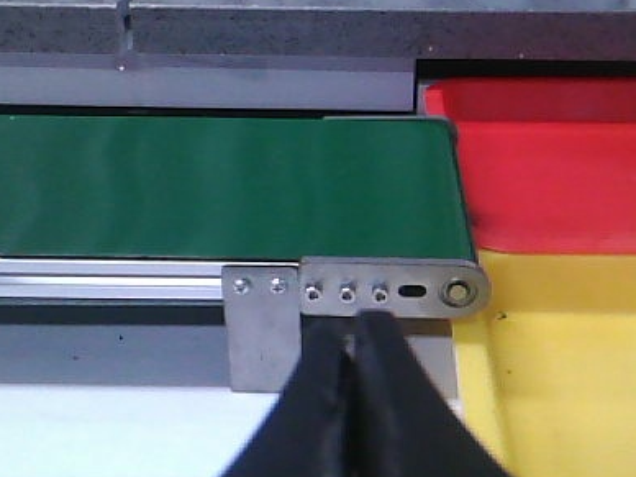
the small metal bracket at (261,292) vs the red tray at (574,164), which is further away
The red tray.
